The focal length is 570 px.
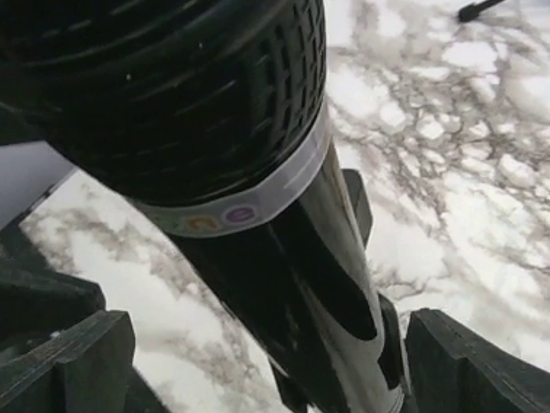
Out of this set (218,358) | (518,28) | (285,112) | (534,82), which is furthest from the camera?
(518,28)

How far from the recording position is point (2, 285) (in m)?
0.156

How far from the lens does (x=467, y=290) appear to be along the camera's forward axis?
1.538 feet

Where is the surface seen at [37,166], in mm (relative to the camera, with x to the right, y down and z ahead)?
(-282, -47, 688)

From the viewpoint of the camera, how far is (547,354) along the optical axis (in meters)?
0.425

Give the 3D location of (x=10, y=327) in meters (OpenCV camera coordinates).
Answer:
(-0.077, 0.036, 0.166)

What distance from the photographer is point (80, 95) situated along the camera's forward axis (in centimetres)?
7.8

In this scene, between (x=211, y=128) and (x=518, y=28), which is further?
(x=518, y=28)

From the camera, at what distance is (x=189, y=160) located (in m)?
0.094

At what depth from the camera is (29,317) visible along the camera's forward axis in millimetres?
165

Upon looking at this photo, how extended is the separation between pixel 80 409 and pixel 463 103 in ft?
1.720

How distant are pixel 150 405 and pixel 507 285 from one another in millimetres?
325

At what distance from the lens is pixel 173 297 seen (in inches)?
21.57

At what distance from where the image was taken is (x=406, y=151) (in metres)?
0.555

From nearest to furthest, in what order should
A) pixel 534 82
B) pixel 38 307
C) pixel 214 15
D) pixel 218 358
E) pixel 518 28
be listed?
pixel 214 15, pixel 38 307, pixel 218 358, pixel 534 82, pixel 518 28

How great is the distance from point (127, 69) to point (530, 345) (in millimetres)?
436

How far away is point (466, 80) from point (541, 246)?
0.194 m

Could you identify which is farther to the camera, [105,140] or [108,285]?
[108,285]

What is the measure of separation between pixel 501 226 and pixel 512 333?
9.7 cm

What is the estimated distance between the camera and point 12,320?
16.4cm

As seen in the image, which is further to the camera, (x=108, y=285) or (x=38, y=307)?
(x=108, y=285)

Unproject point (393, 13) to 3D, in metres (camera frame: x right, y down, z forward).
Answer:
(0.133, -0.215, 0.652)

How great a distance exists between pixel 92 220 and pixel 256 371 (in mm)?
263
